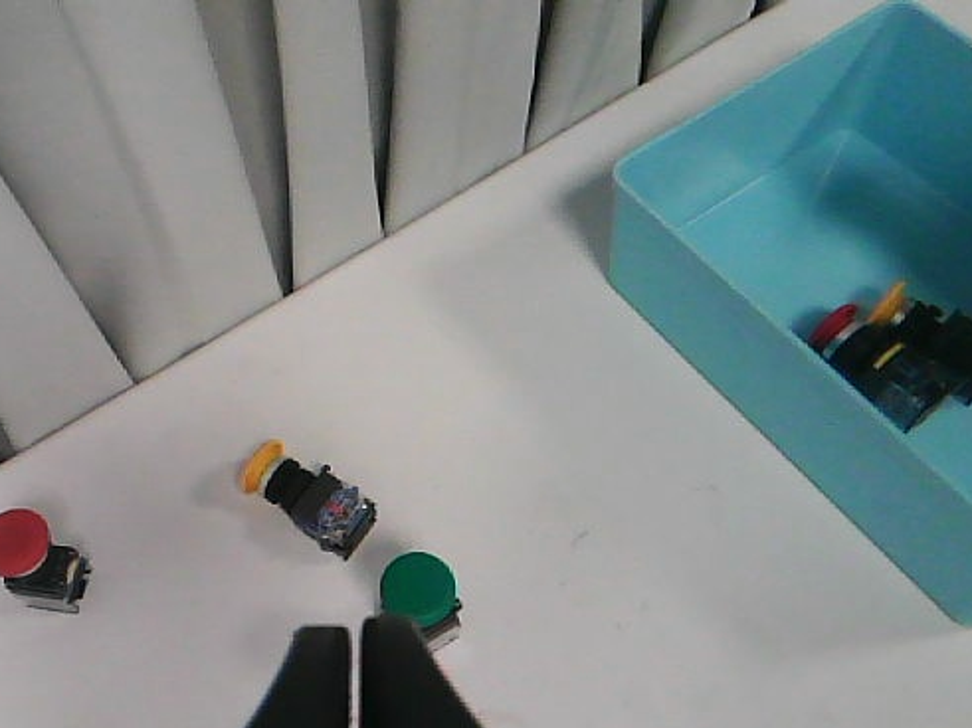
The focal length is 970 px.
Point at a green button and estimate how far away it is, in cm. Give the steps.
Position in the image: (416, 584)
Edges: (384, 571), (456, 605)
Span in pixels = √((456 − 384)² + (605 − 571)²) = 80 px
Real span ≈ 4.0 cm
Distance = focal length × real span / span in pixels = 970 × 4.0 / 80 = 48.5 cm
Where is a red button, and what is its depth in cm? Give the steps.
Position in the image: (12, 545)
Edges: (13, 509), (13, 576)
Span in pixels = 576 − 509 = 67 px
Real span ≈ 3.6 cm
Distance = focal length × real span / span in pixels = 970 × 3.6 / 67 = 52.1 cm
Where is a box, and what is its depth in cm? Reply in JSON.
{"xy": [826, 182], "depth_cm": 66.8}
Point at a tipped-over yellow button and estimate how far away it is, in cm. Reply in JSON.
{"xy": [272, 450], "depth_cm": 58.0}
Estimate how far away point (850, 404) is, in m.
0.485
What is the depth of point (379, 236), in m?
0.684
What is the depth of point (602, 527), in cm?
57.2
